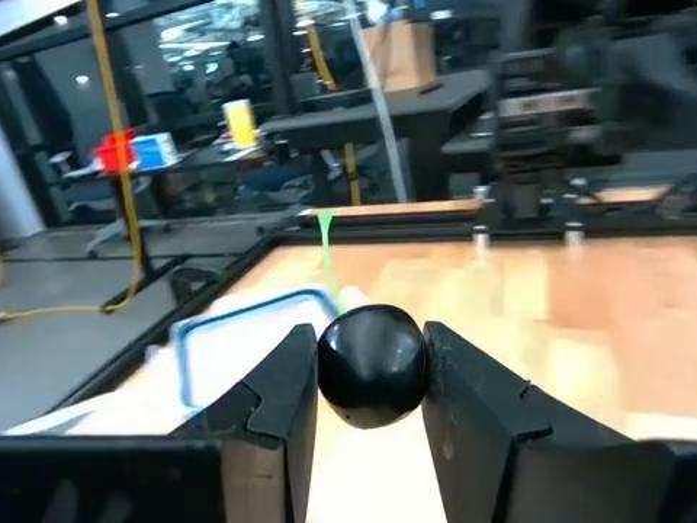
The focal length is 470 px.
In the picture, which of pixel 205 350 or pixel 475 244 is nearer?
pixel 205 350

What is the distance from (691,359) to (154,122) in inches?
156.32

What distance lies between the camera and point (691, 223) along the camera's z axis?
21.35 inches

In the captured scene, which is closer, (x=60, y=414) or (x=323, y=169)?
(x=60, y=414)

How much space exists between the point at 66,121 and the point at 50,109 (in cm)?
15.4

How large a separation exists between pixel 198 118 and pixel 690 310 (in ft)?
12.217

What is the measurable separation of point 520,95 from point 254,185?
3495 mm

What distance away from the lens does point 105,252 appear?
12.496 feet

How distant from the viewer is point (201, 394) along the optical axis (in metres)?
0.410

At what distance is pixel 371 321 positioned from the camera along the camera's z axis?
0.095 metres

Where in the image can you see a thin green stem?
(327, 238)

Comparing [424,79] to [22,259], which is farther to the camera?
[22,259]

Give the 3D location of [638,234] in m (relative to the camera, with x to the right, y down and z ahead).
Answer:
(0.339, -0.031, 0.563)

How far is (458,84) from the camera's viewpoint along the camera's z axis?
43.13 inches

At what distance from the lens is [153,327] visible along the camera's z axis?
1.693ft

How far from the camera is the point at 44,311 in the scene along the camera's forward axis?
2916mm

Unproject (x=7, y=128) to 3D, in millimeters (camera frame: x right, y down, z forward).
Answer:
(-2824, -1101, 3748)

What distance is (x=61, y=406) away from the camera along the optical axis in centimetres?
39.8
